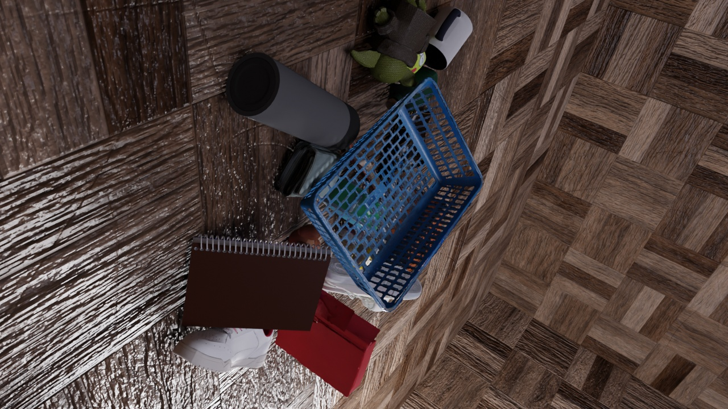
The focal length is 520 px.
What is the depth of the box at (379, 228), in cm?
114.8
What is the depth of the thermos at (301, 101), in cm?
76.1
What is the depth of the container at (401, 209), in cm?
93.5
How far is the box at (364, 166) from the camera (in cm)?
104.7
